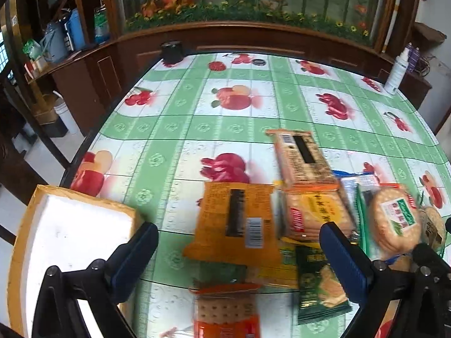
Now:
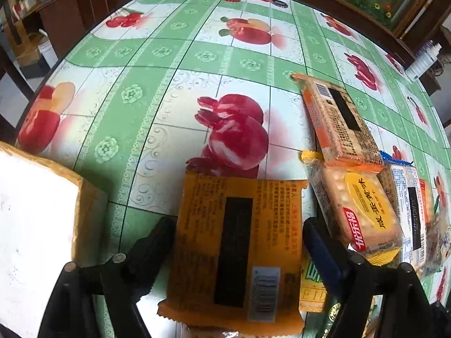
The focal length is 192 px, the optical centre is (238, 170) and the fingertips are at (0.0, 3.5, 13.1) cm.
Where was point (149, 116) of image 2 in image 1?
[170, 175]
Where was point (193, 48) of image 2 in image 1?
[194, 122]
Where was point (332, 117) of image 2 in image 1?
[291, 158]
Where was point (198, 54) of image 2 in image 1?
[198, 126]
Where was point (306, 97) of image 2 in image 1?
[276, 145]
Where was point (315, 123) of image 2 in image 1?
[281, 163]
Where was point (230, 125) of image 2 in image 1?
[223, 175]
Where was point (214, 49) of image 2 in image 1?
[209, 120]
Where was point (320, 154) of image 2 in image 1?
[287, 184]
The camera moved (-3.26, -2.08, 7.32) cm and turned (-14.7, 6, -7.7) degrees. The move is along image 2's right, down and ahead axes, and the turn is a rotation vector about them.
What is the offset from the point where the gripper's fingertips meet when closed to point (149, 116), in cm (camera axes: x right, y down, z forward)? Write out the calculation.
Same point in image 1: (170, 175)
Lens distortion: too large to triangulate
Estimated depth ≈ 14.0 cm
Right of the camera ≈ -7.2 cm
Down from the camera ≈ -4.3 cm
Offset = (right, down, depth) - fingertips = (-7.2, -4.3, 14.0) - (0.0, 3.5, 13.1) = (-7.2, -7.8, 0.9) cm
Would the fingertips close on that exact spot? no
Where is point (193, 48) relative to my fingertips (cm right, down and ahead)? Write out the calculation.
Same point in image 1: (194, 122)
Lens distortion: too large to triangulate
Estimated depth ≈ 17.9 cm
Right of the camera ≈ -5.0 cm
Down from the camera ≈ -13.5 cm
Offset = (right, down, depth) - fingertips = (-5.0, -13.5, 17.9) - (0.0, 3.5, 13.1) = (-5.0, -17.0, 4.8) cm
Would the fingertips close on that exact spot? no
